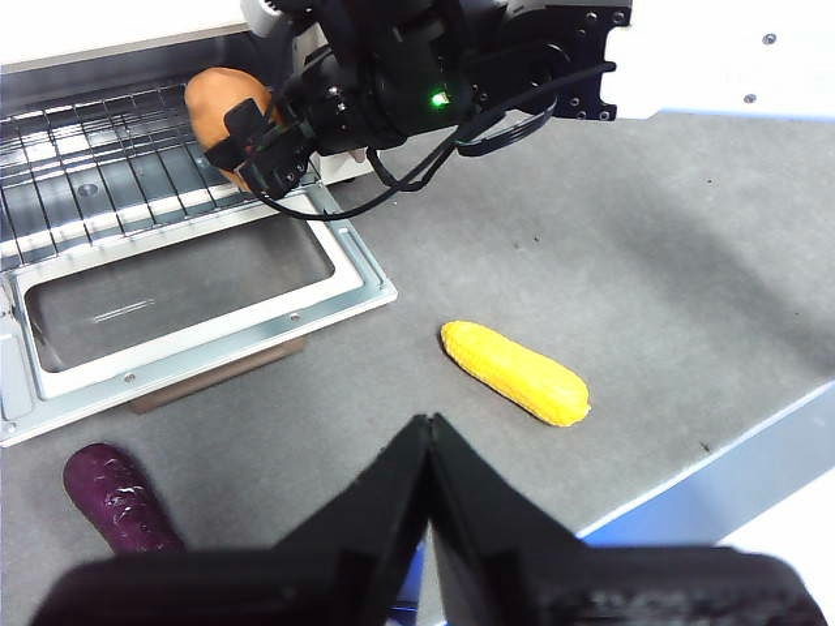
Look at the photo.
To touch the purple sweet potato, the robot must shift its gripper 19.5 centimeters to the left, 17.0 centimeters down and 20.7 centimeters forward.
